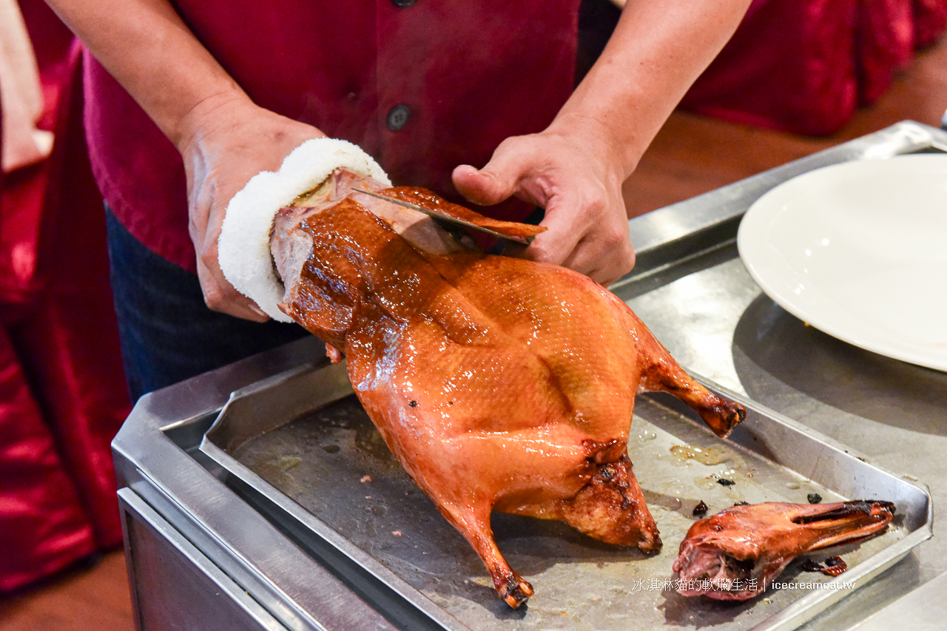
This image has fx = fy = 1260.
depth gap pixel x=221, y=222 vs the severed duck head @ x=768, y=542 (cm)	12.5
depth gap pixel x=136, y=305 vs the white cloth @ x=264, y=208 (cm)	26.2
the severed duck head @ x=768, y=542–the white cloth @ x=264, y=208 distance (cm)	39.8
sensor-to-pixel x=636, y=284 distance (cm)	110.9
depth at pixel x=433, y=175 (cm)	111.4
